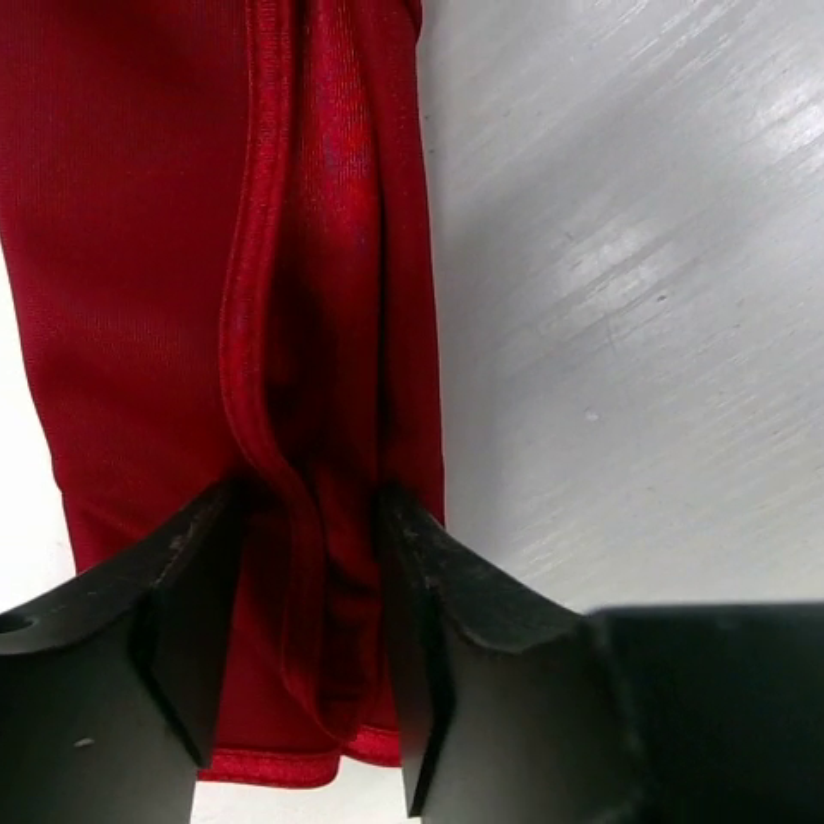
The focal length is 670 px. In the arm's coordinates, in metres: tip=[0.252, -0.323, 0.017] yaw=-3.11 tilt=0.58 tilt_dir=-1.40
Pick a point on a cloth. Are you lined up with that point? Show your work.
Cloth: pixel (210, 170)
Going straight down, the gripper lands at: (308, 494)
Gap right in the picture ≈ -0.016 m
Gap up in the picture ≈ 0.068 m
Picture right, in the arm's axes = (cos(yaw), sin(yaw)) = (cos(-3.11), sin(-3.11)) = (-1.000, -0.032)
Picture up, in the arm's axes = (-sin(yaw), cos(yaw)) = (0.032, -1.000)
Move = gap right · picture right + gap up · picture up = -0.016 · (-1.000, -0.032) + 0.068 · (0.032, -1.000) = (0.018, -0.067) m
Goal = tip + move = (0.252, -0.323) + (0.018, -0.067) = (0.270, -0.390) m
Distance to move = √(0.018² + (-0.067)²) = 0.069 m
Lined up (within 0.02 m)? 0.069 ≥ 0.02, so no
